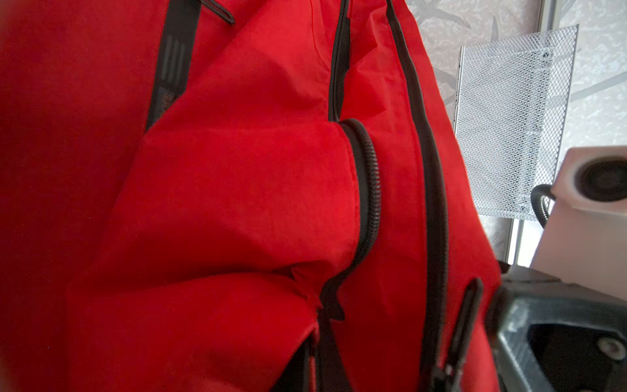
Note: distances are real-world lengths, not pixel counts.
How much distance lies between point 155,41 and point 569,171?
0.231 metres

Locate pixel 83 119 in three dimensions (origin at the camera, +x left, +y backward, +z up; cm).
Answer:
(9.6, -9.3, 3.0)

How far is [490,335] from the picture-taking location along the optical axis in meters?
0.072

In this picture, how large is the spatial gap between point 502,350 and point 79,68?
187mm

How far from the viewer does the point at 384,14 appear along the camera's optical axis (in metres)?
0.171

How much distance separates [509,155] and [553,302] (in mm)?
606

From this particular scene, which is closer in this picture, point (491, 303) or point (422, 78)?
point (491, 303)

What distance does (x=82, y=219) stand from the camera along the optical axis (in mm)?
92

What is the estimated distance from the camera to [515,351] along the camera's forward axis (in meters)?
0.073

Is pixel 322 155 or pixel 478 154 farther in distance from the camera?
pixel 478 154

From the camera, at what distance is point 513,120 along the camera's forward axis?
520mm

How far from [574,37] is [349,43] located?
0.572 metres

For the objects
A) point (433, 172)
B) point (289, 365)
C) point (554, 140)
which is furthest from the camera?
point (554, 140)

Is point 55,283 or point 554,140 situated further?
point 554,140

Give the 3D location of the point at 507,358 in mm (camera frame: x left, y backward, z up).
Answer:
(-65, -73, -51)

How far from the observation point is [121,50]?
101mm

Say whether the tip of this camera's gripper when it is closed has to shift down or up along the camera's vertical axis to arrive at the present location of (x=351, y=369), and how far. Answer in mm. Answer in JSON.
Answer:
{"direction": "down", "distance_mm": 18}

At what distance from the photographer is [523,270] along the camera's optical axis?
113 millimetres

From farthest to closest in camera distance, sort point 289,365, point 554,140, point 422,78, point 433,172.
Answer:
point 554,140, point 422,78, point 433,172, point 289,365

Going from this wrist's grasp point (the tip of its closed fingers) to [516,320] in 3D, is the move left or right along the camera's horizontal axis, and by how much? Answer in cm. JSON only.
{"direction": "right", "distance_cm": 6.9}

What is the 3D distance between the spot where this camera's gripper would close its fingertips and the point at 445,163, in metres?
0.087

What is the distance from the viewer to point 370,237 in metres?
0.089

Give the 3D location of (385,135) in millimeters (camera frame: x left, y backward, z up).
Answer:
(-33, -99, 25)

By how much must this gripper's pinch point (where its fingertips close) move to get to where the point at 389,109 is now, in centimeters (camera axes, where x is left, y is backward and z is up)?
(-4.0, -1.8, 9.2)

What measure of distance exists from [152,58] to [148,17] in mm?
18

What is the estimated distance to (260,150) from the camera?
8.6 cm

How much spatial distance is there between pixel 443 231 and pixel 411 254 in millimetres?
14
